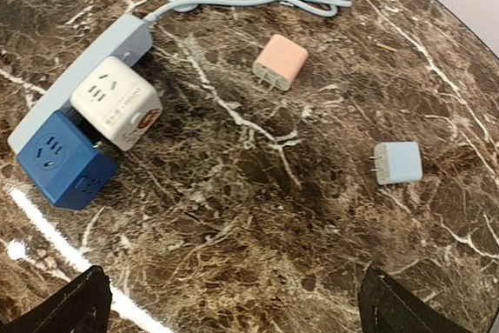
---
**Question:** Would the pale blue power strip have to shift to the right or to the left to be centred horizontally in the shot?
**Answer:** Right.

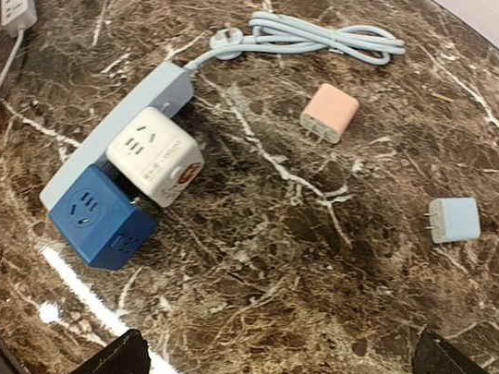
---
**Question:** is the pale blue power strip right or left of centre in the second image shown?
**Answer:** Left.

